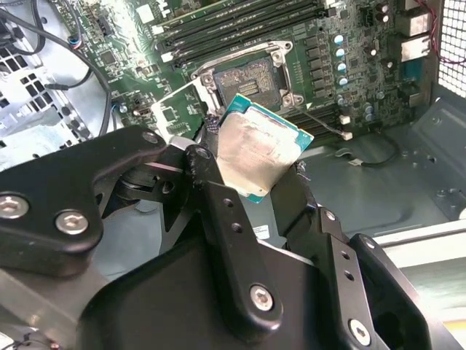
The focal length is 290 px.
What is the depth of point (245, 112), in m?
0.133
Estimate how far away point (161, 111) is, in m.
0.312
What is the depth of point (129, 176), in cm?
10.0
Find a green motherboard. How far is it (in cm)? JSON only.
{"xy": [319, 57], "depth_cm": 27.6}
